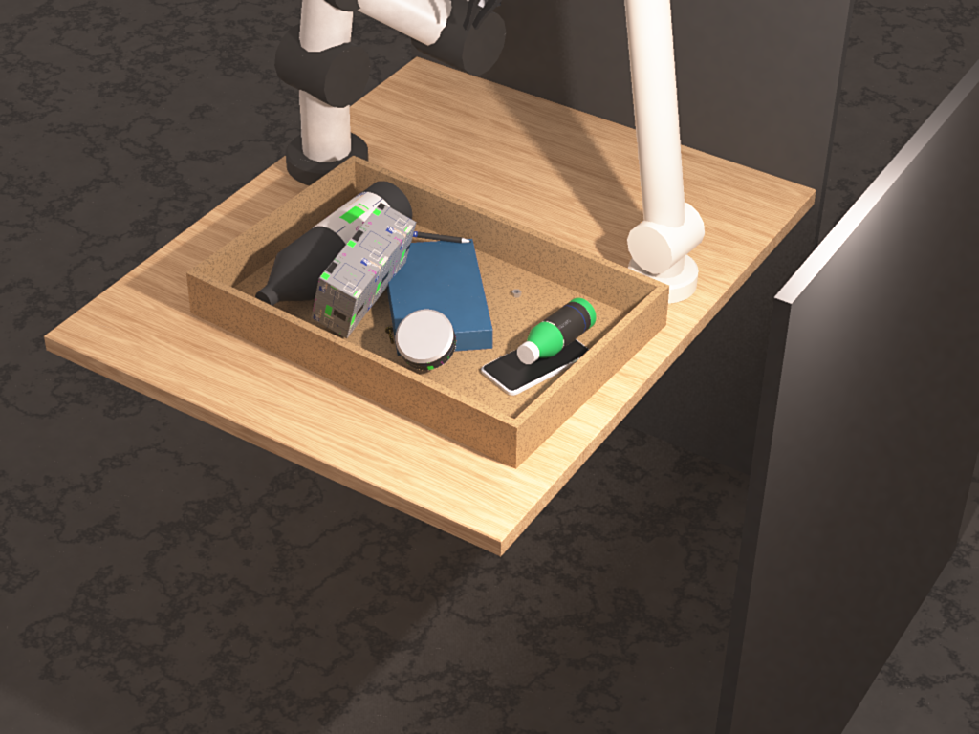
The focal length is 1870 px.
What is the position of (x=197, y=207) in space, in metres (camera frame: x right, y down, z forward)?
(-0.661, -0.360, 4.240)

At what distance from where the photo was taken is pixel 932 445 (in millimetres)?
2892

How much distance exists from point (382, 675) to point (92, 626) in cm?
51.9

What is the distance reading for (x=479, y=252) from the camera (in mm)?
2967

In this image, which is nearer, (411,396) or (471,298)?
(411,396)

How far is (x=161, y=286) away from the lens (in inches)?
113.91

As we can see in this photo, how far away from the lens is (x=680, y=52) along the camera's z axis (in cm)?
312.2

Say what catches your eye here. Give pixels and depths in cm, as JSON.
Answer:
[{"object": "bottle", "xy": [557, 331], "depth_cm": 271.9}, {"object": "pen", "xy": [440, 237], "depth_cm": 291.7}]

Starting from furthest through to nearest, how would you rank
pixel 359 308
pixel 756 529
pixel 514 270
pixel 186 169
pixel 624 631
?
pixel 186 169, pixel 624 631, pixel 514 270, pixel 359 308, pixel 756 529

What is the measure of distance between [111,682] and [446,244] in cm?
94.6

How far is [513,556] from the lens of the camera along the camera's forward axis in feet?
11.12

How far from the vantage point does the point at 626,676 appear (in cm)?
317.1

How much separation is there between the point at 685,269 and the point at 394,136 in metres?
0.64

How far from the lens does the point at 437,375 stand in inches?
107.44

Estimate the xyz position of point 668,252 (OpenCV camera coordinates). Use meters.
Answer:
(0.269, -0.171, 2.806)

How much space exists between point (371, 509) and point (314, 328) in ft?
2.78

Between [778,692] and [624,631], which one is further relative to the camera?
[624,631]

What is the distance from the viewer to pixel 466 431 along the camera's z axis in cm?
259.9
